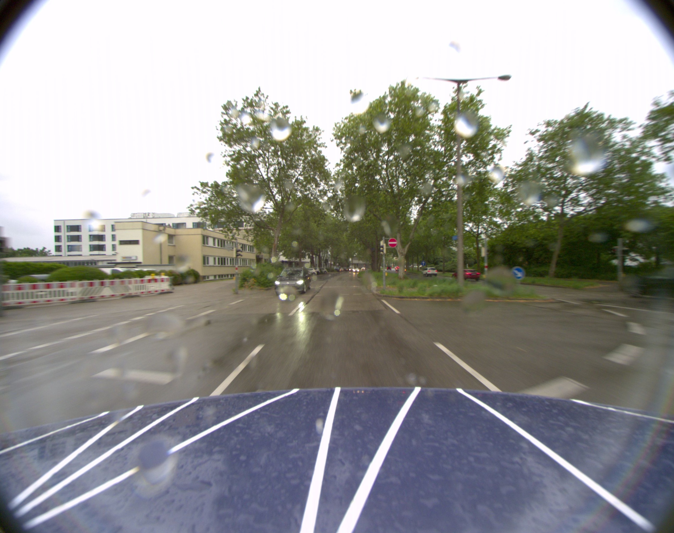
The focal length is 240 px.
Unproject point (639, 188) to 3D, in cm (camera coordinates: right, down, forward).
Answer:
(2079, -558, 1637)

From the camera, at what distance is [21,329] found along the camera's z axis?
7422 mm

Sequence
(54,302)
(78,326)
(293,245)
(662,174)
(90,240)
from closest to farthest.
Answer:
1. (78,326)
2. (54,302)
3. (662,174)
4. (293,245)
5. (90,240)

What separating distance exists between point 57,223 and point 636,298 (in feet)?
396

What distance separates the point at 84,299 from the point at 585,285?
1262 inches

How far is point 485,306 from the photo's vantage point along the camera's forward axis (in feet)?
36.1

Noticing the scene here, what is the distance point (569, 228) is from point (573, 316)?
69.8 feet

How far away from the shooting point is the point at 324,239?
47.1 m

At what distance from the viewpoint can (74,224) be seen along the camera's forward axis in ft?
242

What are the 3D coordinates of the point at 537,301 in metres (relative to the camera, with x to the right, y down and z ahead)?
(9.19, 1.48, 10.94)

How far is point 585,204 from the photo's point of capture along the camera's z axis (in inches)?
785

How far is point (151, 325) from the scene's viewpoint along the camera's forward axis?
7437 millimetres

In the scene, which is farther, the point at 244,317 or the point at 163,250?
the point at 163,250

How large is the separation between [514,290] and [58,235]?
11493 cm

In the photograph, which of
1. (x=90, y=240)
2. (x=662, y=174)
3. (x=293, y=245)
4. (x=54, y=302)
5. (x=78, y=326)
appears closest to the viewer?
(x=78, y=326)

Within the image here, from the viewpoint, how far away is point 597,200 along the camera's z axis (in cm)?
2011

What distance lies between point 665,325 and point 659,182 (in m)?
17.0

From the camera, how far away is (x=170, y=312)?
31.8ft

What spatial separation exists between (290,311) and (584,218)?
2741 centimetres

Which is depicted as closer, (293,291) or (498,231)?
(293,291)

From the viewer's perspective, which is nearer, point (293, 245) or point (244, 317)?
point (244, 317)

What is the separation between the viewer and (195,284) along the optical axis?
74.5ft

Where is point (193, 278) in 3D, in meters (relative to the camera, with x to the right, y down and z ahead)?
(-14.42, 0.88, 23.57)
